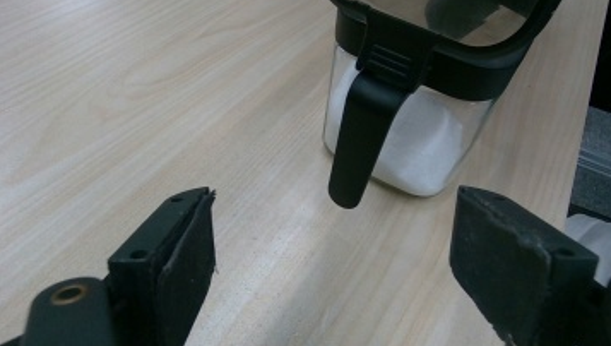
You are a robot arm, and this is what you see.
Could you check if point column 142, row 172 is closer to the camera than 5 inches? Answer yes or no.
No.

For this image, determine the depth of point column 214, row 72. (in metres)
0.251 metres.

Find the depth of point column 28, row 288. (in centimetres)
15.1 centimetres.

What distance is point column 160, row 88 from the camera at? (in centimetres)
23.7 centimetres.

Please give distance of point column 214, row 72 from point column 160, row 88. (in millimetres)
37 millimetres.

